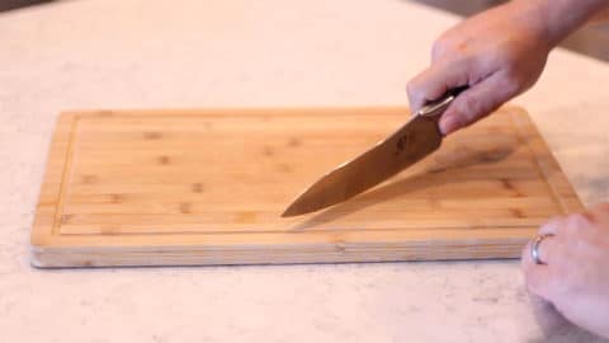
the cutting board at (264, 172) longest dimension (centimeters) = 43.0
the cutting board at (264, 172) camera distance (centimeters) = 102.7
